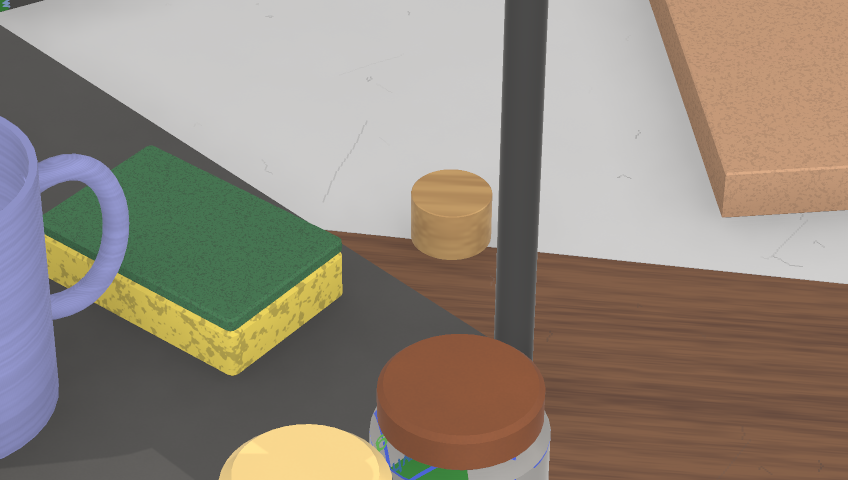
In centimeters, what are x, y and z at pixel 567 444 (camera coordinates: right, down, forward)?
(5.5, 7.8, 102.9)

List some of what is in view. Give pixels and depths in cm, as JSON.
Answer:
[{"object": "sponge", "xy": [200, 260], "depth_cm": 104.3}, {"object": "jar", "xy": [462, 412], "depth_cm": 87.3}]

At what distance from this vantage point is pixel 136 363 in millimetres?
1039

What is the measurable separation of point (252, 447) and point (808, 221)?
15.37 inches

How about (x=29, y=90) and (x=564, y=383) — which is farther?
(x=29, y=90)

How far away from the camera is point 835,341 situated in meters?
1.08

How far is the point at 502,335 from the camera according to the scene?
3.387 feet

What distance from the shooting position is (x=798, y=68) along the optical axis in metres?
1.19

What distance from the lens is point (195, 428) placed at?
39.73 inches

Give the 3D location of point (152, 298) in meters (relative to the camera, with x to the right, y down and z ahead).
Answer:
(-0.105, 0.023, 1.038)

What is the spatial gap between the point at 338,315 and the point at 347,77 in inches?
7.61

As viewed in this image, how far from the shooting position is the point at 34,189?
957mm

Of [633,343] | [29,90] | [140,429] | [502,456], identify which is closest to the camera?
[502,456]

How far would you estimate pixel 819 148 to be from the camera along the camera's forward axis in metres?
1.14

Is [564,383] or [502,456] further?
[564,383]

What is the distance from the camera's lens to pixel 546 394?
1052 millimetres

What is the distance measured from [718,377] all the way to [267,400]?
0.590 feet

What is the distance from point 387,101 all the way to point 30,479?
0.30m
